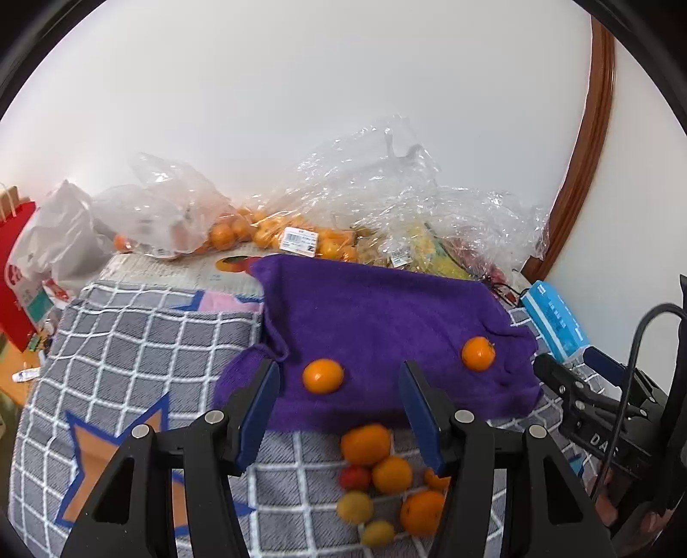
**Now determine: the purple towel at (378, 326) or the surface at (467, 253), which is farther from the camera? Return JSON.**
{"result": "surface at (467, 253)"}

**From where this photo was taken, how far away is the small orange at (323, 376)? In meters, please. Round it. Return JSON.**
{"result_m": 0.22}

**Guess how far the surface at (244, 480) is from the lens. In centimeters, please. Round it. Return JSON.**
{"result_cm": 16}

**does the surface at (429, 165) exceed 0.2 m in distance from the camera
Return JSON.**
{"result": true}

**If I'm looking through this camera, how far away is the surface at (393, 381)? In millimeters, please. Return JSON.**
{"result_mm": 261}

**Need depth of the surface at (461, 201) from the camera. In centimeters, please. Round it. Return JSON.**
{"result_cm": 36}

